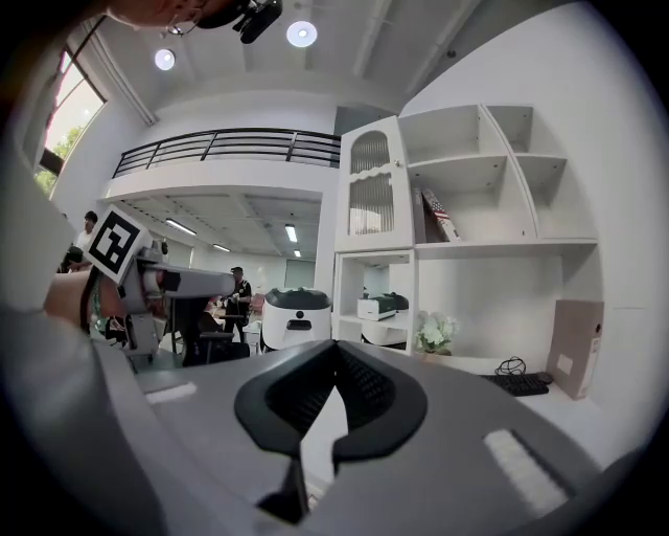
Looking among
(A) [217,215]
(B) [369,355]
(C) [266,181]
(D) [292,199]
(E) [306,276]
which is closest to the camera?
(B) [369,355]

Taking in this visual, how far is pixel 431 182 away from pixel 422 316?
0.545m

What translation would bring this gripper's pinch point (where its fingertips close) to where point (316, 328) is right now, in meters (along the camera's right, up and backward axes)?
(-0.134, -0.393, -0.957)

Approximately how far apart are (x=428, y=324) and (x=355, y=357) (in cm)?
50.3

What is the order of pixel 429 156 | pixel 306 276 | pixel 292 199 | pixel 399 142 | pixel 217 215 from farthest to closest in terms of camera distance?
1. pixel 306 276
2. pixel 217 215
3. pixel 292 199
4. pixel 429 156
5. pixel 399 142

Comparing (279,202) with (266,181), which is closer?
(266,181)

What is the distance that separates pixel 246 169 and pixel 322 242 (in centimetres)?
152.3

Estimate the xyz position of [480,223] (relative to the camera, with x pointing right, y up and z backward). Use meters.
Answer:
(0.630, 0.182, -0.537)

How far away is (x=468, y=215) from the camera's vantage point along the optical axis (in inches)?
22.35

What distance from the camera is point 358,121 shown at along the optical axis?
9.172 feet

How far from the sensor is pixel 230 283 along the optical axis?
145mm

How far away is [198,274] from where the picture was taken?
12.4 centimetres

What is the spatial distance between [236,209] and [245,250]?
2.893 metres

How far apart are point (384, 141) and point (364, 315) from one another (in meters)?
0.724

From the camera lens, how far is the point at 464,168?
1.442 feet

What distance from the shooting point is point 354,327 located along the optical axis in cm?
69.9

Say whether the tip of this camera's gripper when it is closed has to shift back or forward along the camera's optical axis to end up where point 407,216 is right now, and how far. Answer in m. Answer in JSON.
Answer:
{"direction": "forward", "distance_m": 0.379}

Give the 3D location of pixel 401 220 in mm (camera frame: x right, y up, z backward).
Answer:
(219, 149, -493)

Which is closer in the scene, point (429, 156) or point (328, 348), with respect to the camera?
point (328, 348)

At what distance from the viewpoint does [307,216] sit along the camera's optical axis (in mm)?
3200

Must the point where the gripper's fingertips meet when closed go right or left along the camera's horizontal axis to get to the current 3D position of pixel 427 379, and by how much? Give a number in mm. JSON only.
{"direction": "right", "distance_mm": 47}

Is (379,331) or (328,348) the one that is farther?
(379,331)

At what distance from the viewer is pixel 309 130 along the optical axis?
233.0cm

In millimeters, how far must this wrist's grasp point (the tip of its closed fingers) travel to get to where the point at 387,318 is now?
505

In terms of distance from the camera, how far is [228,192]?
2000 mm

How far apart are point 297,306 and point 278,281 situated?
15.566 ft

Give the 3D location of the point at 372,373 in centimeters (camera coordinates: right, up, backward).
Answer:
(1.8, -5.4, -6.9)
